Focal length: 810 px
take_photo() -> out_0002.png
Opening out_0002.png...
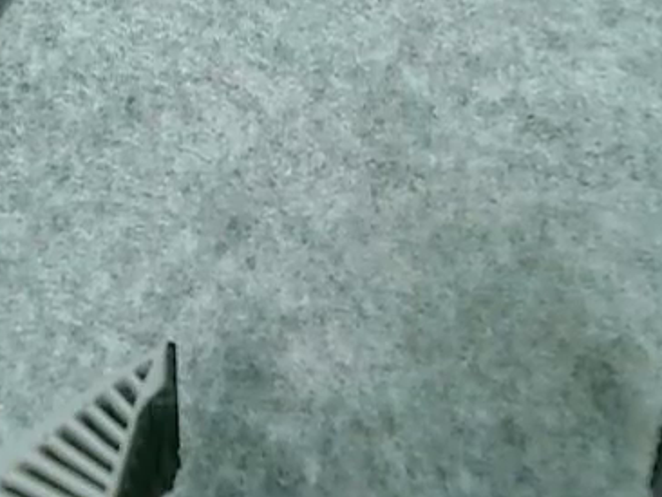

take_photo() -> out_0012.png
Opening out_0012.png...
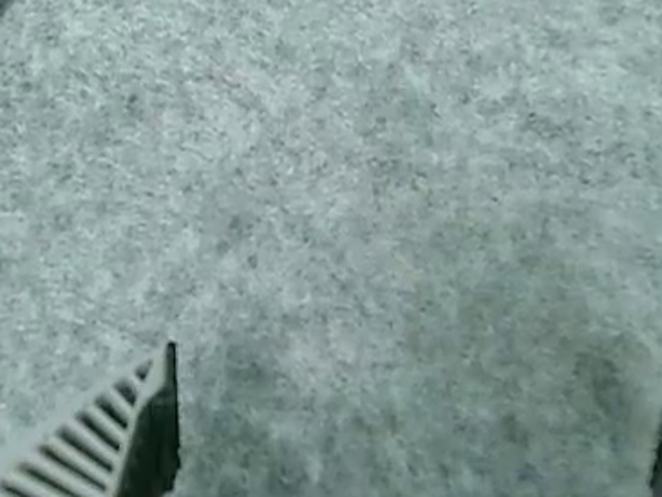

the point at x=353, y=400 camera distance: 6.3in
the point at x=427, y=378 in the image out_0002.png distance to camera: 6.5in
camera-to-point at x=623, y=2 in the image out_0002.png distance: 8.0in
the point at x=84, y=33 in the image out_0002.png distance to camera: 6.7in
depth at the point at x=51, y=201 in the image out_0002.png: 6.2in
